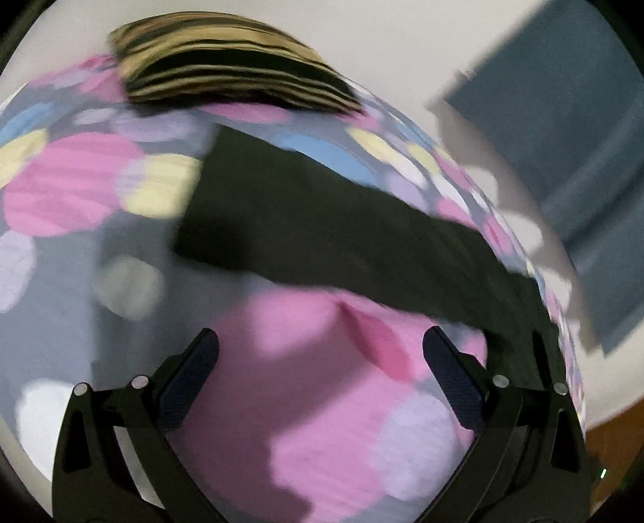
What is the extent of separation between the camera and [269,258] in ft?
0.500

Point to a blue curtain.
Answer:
(563,132)

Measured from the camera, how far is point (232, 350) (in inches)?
4.57

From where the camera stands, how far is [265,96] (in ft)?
0.961

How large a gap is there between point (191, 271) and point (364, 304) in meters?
0.113

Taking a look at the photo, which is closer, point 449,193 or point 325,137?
point 325,137

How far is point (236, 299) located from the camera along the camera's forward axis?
13.2 cm

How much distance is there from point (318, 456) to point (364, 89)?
80.5 centimetres

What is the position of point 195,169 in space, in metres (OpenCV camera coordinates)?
(-0.093, -0.069, 0.161)

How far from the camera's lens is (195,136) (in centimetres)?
18.3

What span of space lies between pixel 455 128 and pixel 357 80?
1.203ft

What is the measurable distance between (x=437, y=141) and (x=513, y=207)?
357 millimetres

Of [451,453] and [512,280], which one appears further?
[512,280]

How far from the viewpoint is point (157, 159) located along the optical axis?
150 millimetres

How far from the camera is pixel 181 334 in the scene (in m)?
0.106

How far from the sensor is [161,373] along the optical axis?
70 millimetres

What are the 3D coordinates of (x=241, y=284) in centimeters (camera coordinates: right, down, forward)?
(-4.5, 1.2, 13.7)

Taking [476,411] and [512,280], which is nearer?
[476,411]
